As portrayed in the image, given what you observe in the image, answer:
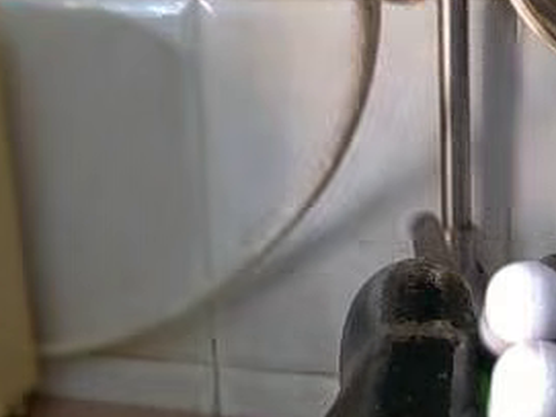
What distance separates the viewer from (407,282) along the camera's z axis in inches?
3.50

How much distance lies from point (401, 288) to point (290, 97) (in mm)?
423

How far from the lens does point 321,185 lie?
458 millimetres

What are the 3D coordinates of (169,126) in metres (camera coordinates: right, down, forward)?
(-0.065, -0.051, 0.536)

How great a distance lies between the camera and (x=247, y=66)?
0.510 meters

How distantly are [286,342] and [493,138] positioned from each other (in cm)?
18.9

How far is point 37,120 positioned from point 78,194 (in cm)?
5.3

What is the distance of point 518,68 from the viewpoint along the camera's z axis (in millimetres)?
452

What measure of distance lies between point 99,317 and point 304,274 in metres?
0.150

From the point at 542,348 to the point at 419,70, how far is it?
414mm

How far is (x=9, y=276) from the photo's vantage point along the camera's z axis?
0.552 meters

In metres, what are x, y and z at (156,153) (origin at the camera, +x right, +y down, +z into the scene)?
(-0.074, -0.034, 0.543)

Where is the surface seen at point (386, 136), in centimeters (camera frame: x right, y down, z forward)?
(6.4, -4.2, 48.6)

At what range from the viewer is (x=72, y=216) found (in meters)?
0.573

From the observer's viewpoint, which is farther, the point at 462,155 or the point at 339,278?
the point at 339,278

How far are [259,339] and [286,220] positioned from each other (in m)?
0.102

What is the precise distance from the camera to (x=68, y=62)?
55.1cm

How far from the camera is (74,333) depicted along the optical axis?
0.591 meters

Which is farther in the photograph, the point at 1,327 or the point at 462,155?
the point at 1,327

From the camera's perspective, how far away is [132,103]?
542 millimetres
